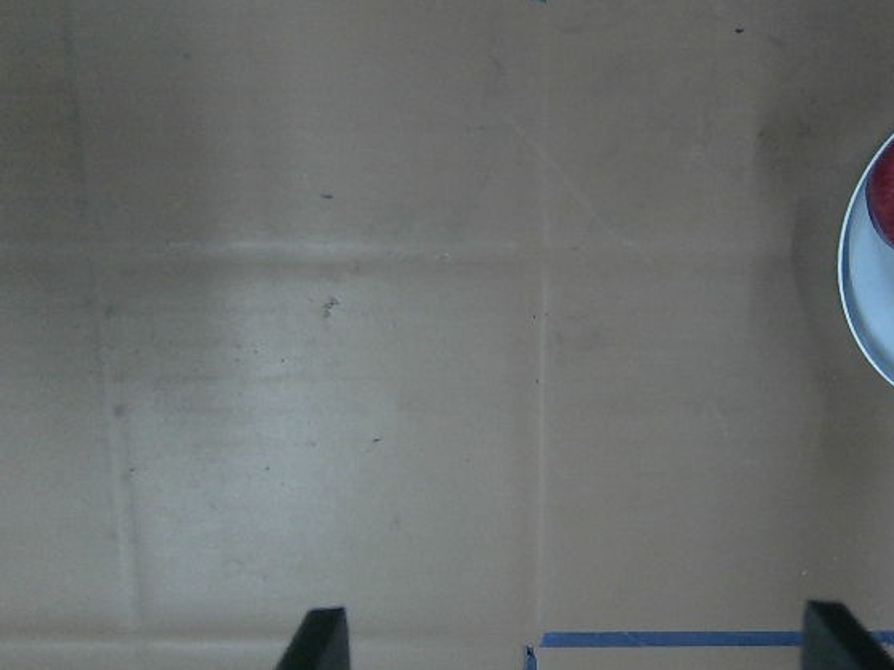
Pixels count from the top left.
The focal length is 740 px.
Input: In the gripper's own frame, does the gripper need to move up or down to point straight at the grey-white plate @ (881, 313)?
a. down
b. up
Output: b
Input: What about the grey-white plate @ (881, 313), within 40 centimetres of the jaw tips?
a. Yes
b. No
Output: a
